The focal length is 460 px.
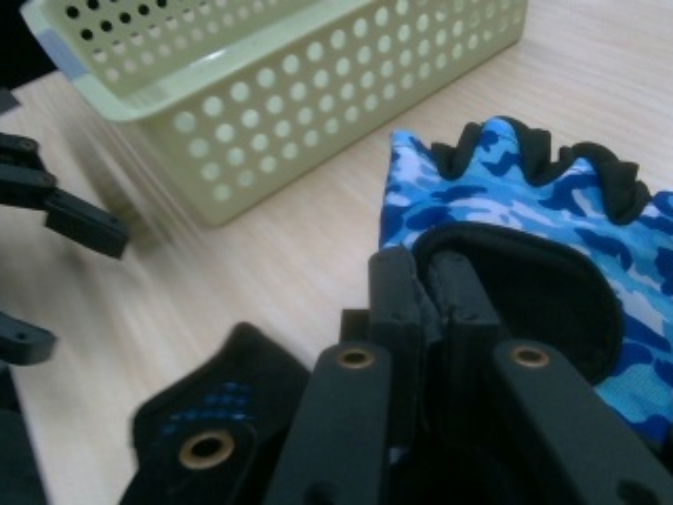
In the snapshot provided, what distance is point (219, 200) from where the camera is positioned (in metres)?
0.254

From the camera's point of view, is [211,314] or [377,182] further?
[377,182]

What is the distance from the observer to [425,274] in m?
0.094

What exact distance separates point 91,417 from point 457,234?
7.59 inches

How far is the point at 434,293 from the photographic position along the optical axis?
8.7 cm

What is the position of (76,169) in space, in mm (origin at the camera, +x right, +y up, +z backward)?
(-182, 59, -335)

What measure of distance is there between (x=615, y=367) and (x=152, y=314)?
0.214 meters

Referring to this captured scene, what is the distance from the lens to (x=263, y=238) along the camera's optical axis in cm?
25.7

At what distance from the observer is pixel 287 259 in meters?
0.244

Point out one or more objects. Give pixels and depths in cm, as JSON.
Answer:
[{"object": "pale yellow perforated basket", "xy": [274, 95], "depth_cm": 23.4}, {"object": "blue camouflage fingerless glove", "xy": [547, 221], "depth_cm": 10.5}]

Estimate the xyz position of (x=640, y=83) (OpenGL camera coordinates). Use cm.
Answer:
(19.3, 10.8, -27.4)

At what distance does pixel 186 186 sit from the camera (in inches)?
9.37

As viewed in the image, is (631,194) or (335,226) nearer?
(631,194)

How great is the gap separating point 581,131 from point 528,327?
21.4 centimetres

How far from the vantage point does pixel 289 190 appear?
27.6cm

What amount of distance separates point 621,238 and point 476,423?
0.192 feet

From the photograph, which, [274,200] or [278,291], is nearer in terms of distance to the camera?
[278,291]

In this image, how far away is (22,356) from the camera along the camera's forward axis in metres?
0.192
